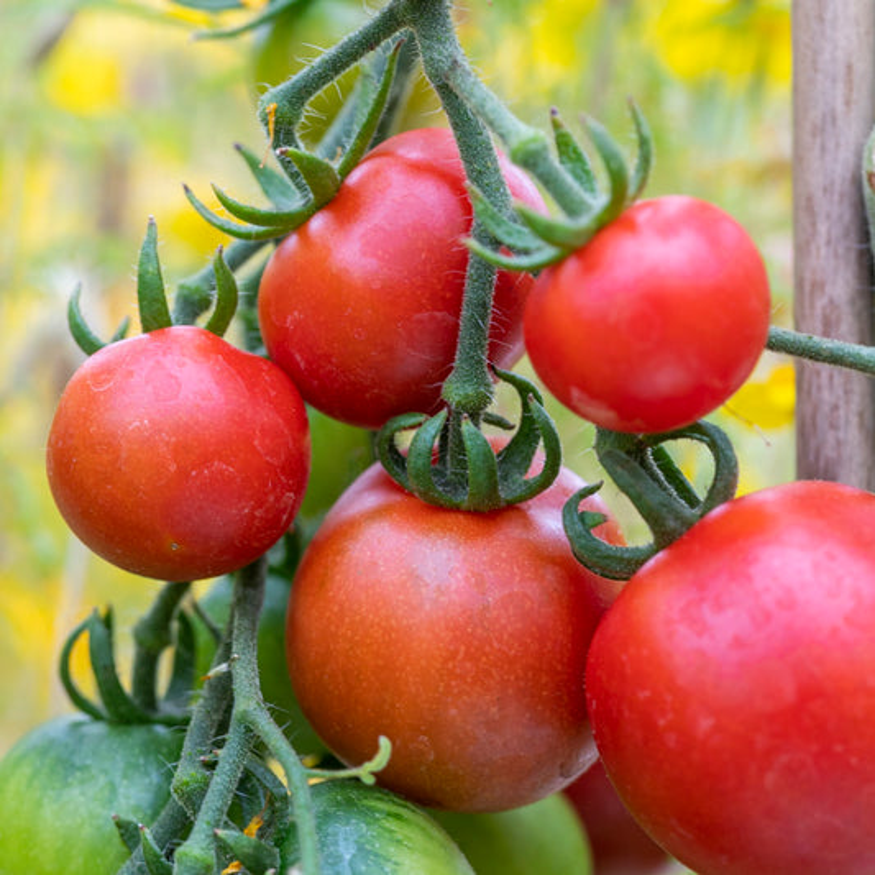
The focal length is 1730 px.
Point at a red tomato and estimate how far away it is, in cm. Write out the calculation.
Pixel: (447, 644)
Opposite edges: (342, 496), (552, 792)
Apparent size = sqrt((552 - 342)^2 + (792 - 496)^2) = 363 px
True size: about 6.5 cm
Depth = focal length * true size / apparent size = 1730 * 6.5 / 363 = 31.0 cm
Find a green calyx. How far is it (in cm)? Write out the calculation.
Pixel: (301, 164)
Opposite edges: (227, 233), (403, 43)
Apparent size = sqrt((403 - 227)^2 + (233 - 43)^2) = 259 px
True size: about 4.8 cm
Depth = focal length * true size / apparent size = 1730 * 4.8 / 259 = 32.1 cm
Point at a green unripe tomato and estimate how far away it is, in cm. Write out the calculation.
Pixel: (380, 834)
Opposite edges: (314, 808), (473, 870)
Apparent size = sqrt((473 - 314)^2 + (870 - 808)^2) = 171 px
True size: about 3.0 cm
Depth = focal length * true size / apparent size = 1730 * 3.0 / 171 = 30.4 cm
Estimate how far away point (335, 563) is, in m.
0.319
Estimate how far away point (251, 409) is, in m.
0.307
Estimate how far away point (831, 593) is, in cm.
27.0
